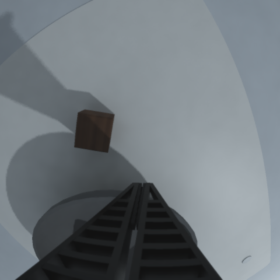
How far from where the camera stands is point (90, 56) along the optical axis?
0.116 metres

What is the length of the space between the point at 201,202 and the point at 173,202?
30 millimetres

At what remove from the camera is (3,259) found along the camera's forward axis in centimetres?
16.6

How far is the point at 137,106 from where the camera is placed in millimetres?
130

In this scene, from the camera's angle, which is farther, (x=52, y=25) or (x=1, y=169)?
(x=1, y=169)

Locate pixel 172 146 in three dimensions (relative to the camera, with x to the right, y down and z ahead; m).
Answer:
(0.027, 0.005, 0.141)

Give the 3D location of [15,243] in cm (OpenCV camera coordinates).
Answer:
(-16.1, 13.0, 15.7)

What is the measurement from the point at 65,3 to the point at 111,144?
0.406 feet

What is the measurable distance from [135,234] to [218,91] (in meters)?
0.154

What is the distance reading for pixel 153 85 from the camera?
0.127m

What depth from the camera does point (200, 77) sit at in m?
0.128

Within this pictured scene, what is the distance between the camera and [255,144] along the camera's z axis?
150 mm

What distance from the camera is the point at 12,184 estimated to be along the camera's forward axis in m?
0.136

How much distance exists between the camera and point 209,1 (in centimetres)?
11.1

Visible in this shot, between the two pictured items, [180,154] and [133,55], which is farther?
[180,154]

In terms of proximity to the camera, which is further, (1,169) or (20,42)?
(1,169)

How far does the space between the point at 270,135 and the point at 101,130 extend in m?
0.167
